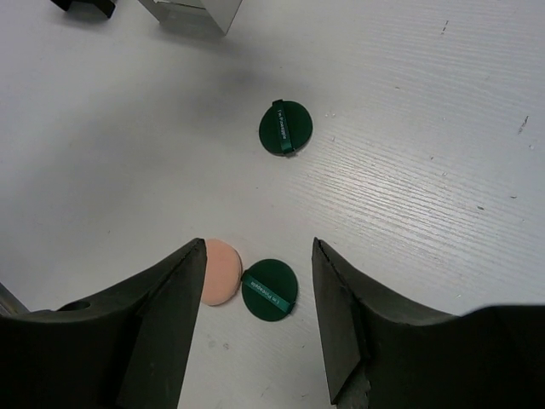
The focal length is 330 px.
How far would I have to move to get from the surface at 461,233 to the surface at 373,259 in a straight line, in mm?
Approximately 66 millimeters
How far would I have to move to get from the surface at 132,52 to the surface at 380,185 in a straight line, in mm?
Approximately 352 millimeters
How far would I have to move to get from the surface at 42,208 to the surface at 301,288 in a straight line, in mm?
Approximately 362 millimeters
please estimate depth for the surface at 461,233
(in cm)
Approximately 24.4 centimeters
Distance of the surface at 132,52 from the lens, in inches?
Approximately 16.5 inches
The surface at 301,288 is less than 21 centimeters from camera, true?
No
